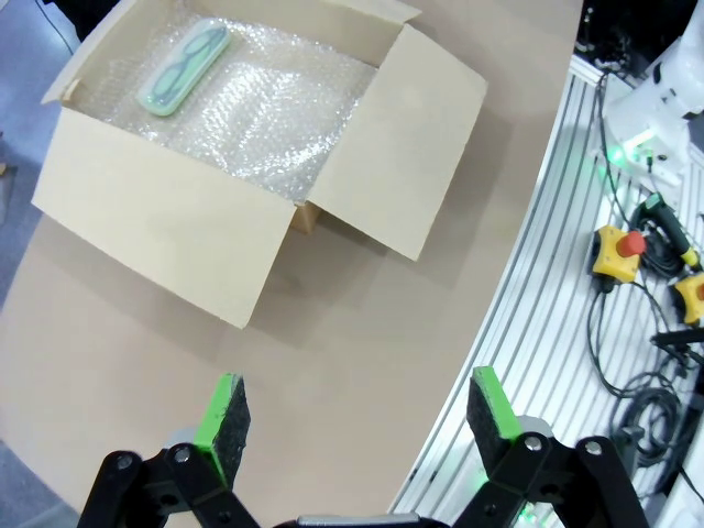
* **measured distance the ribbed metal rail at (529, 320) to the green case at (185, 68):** 65.2cm
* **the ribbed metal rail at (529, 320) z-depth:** 62.5cm
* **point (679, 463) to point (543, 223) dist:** 58.8cm
